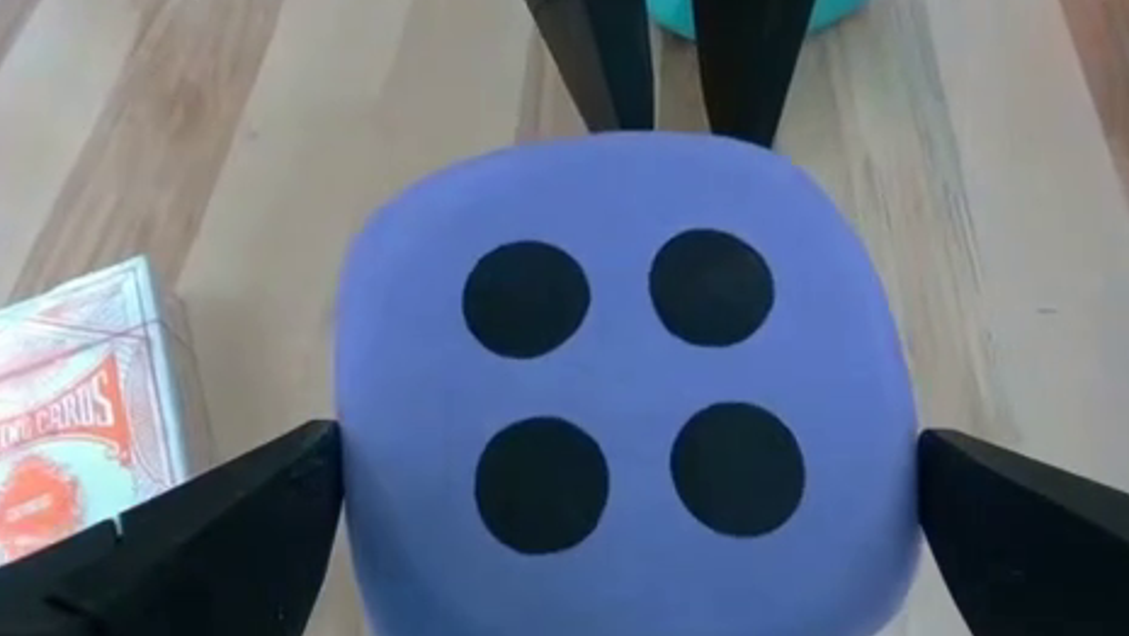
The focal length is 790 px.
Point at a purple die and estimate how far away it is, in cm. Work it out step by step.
Location: (620, 418)
Edges: (346, 450), (907, 378)
Size in pixels = sqrt((907 - 346)^2 + (450 - 378)^2) = 566 px
True size ≈ 7.6 cm
Depth = focal length * true size / size in pixels = 790 * 7.6 / 566 = 10.6 cm
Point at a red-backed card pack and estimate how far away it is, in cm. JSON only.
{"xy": [27, 455], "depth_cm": 17.4}
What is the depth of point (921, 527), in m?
0.106
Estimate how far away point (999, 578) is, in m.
0.089
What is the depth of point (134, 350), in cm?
18.7
